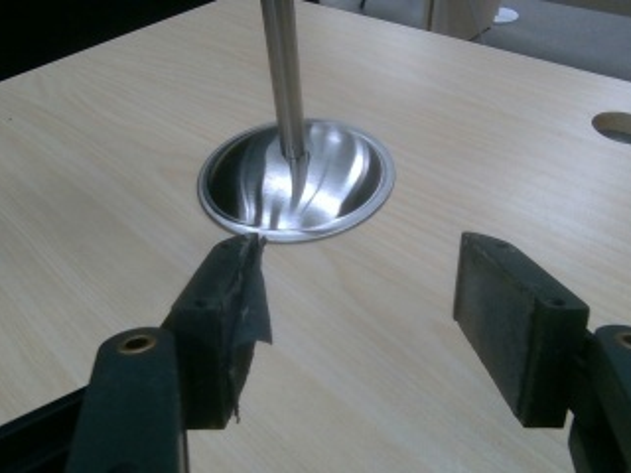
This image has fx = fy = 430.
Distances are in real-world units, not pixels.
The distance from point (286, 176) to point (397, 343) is 0.151 metres.
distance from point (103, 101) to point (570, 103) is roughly 0.442 metres
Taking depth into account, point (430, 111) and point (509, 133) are 0.070 metres apart.
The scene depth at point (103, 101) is 0.425 metres.
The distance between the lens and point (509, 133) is 0.351 metres.
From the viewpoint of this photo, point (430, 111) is 0.380 metres away.
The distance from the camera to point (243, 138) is 0.354 metres.
